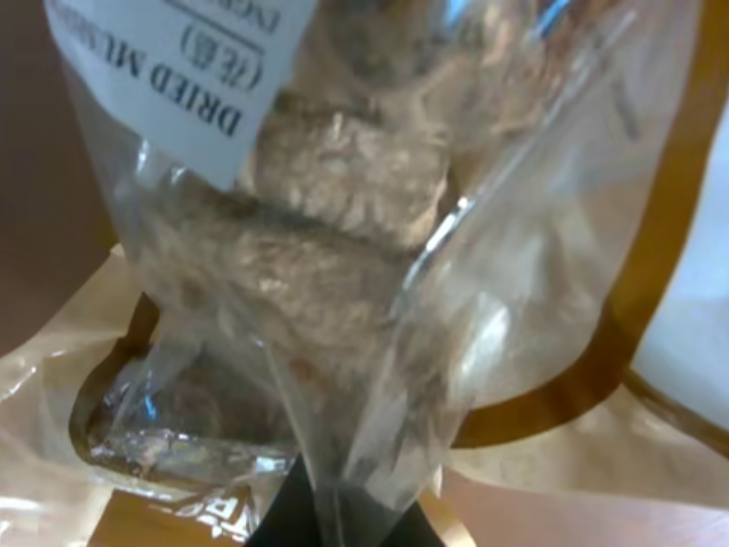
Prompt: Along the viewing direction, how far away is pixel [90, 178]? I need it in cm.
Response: 21.1 cm

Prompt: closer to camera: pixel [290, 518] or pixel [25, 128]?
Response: pixel [290, 518]

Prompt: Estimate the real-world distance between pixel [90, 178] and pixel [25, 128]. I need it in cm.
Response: 3.9 cm

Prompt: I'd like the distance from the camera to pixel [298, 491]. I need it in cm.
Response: 6.8 cm

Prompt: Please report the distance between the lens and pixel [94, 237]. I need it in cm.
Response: 21.5 cm

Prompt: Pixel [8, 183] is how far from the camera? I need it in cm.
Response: 21.9 cm

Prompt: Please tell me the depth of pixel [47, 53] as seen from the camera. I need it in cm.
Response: 20.6 cm

